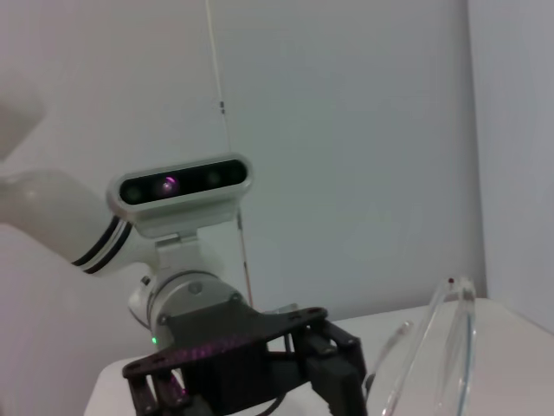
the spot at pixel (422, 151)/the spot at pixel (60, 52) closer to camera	spot at pixel (60, 52)
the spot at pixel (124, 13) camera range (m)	0.648
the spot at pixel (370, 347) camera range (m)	0.674
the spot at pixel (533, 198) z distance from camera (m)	0.657
